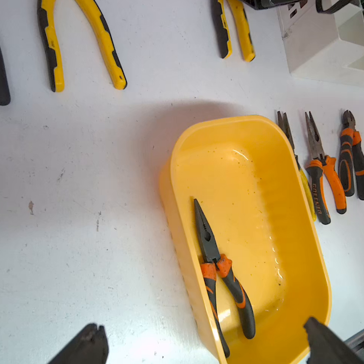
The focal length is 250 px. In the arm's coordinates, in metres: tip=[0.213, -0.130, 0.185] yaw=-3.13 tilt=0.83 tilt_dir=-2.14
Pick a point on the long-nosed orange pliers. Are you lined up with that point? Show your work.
Long-nosed orange pliers: pixel (226, 266)
Spot straight below the gripper: (107, 284)
Error right in the image ≈ 0.120 m
Error up in the image ≈ 0.014 m
Image right, in the arm's axes = (cos(yaw), sin(yaw)) = (cos(-3.13), sin(-3.13)) = (-1.000, -0.012)
Image up, in the arm's axes = (-sin(yaw), cos(yaw)) = (0.012, -1.000)
Move = error right · image right + error up · image up = 0.120 · (-1.000, -0.012) + 0.014 · (0.012, -1.000) = (-0.120, -0.015) m
Target = tip + move = (0.213, -0.130) + (-0.120, -0.015) = (0.093, -0.145) m
Distance to move = √((-0.120)² + (-0.015)²) = 0.121 m
Lined up (within 0.02 m)? 0.121 ≥ 0.02, so no
